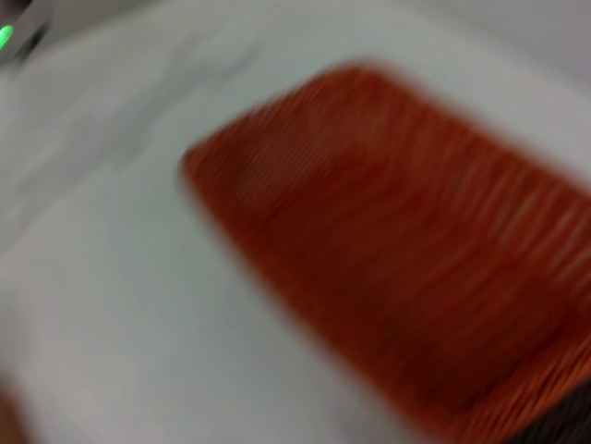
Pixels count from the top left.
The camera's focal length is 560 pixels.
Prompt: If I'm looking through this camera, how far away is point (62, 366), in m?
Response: Around 0.432 m.

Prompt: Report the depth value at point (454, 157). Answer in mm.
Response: Around 467 mm.

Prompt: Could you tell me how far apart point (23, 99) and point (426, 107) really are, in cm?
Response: Around 48.5 cm.

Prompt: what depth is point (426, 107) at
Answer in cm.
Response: Around 48.1 cm.

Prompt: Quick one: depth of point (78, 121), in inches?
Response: Around 25.1 in.

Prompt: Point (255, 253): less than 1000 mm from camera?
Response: Yes.

